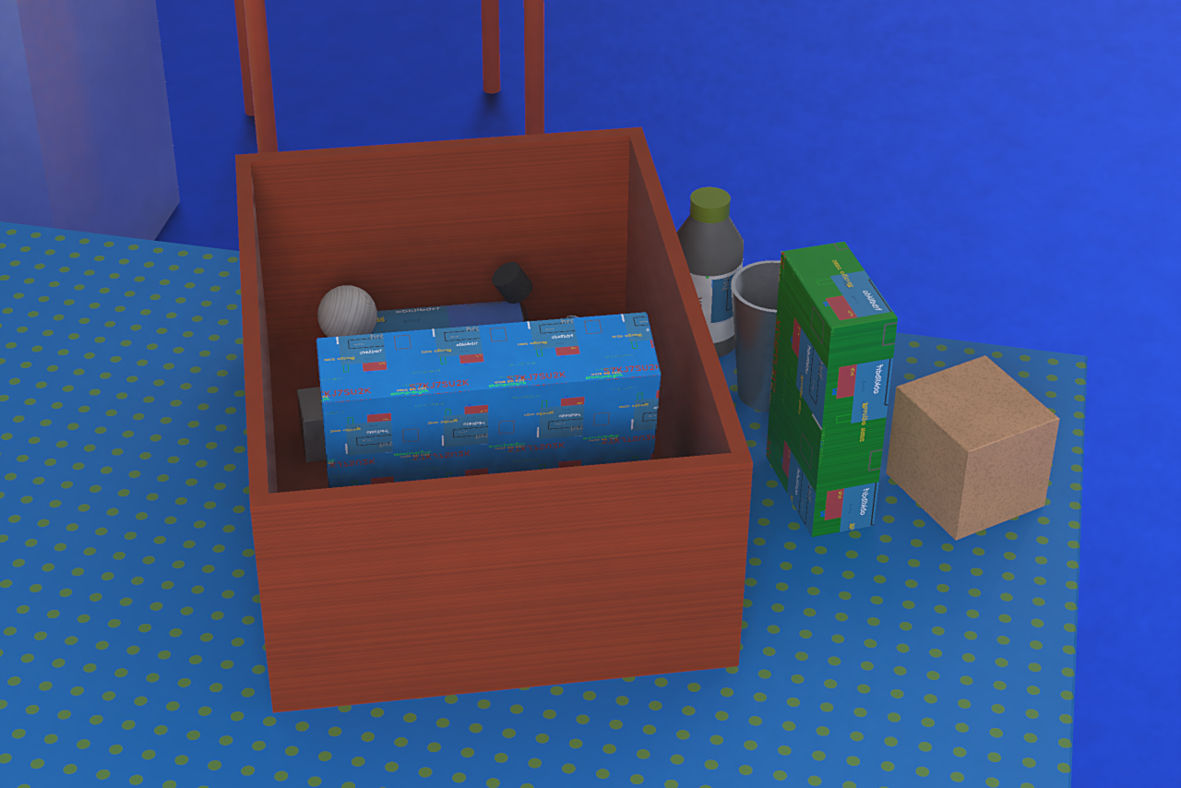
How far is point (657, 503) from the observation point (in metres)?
1.33

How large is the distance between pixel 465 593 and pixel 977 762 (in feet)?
1.09

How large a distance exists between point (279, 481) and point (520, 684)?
269 mm

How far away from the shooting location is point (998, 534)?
152.9cm

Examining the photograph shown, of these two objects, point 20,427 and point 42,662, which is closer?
point 42,662

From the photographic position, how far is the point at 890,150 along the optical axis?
11.104 feet

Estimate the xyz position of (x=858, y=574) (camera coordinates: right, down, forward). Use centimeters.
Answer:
(18.3, 12.3, 149.5)

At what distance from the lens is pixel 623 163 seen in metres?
1.64

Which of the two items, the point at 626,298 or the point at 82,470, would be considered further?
the point at 626,298

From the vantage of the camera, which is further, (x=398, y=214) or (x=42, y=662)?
(x=398, y=214)

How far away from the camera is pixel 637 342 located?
1420 millimetres

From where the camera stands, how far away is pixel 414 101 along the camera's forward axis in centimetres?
349.3

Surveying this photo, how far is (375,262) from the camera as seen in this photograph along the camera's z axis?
1658mm

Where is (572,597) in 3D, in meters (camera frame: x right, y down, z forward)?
(-0.011, 0.126, 1.365)

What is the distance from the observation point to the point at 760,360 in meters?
1.60

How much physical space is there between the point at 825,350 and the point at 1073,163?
2039 millimetres

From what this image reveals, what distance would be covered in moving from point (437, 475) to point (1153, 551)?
1.44 m
